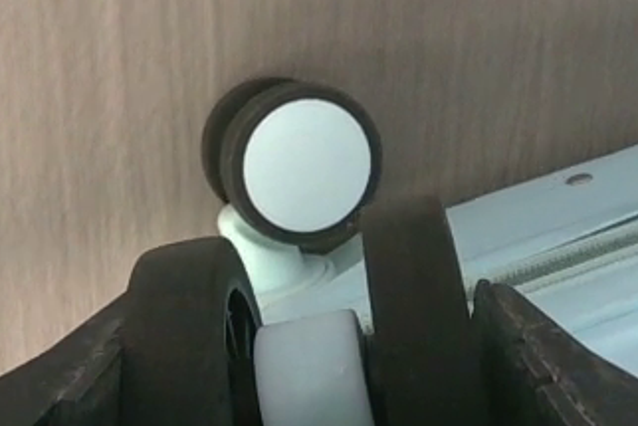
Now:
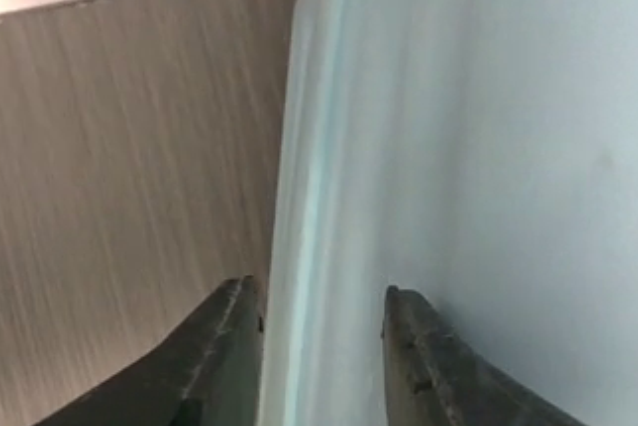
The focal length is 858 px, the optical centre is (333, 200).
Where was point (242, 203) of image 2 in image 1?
[504, 169]
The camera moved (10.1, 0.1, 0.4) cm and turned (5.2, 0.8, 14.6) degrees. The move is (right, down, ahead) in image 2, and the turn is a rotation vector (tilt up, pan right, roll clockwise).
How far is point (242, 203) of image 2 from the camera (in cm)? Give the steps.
In image 1: (504, 169)
Lens distortion: small
With the camera's turn undone = (504, 169) rotated by (-5.2, -0.8, -14.6) degrees = (488, 206)
Parallax in x = 488 - 242 = 246 px
Pixels from centre = 488 - 333 = 155 px
Depth = (focal length * move right - pixels from centre * move ahead) / parallax = (858 * 10.1 - 155 * 0.4) / 246 = (8665.8 - 62) / 246 = 8603.8 / 246 = 35.0 cm
